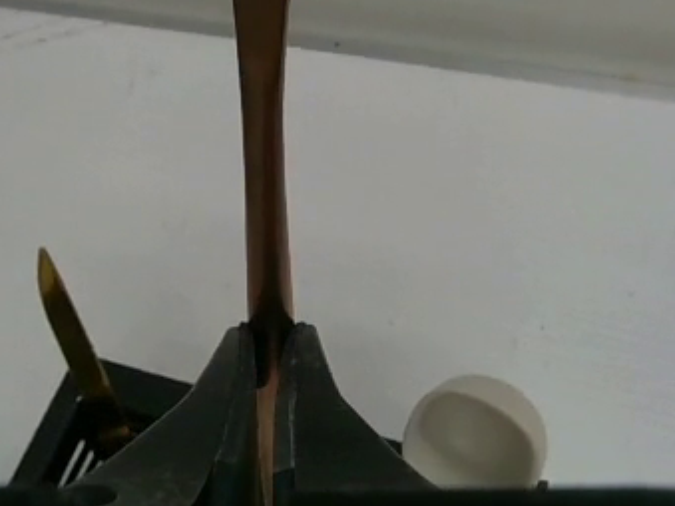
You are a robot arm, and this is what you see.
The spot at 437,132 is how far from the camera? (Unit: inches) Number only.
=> 21.3
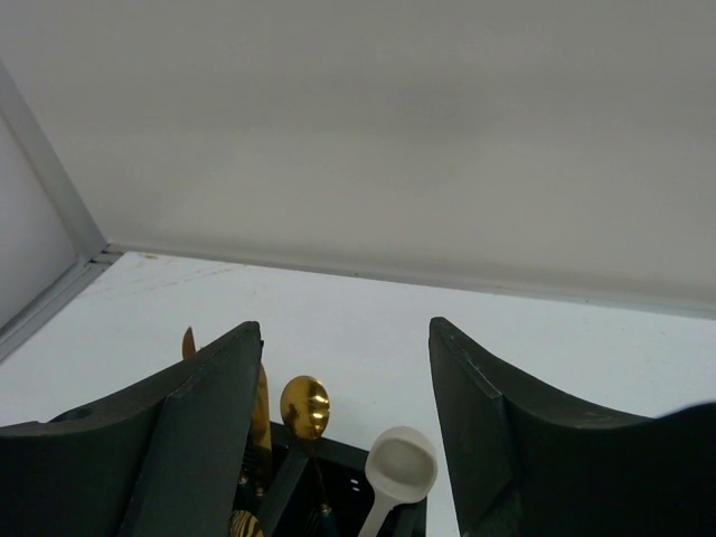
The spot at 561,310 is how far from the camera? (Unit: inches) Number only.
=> 23.3
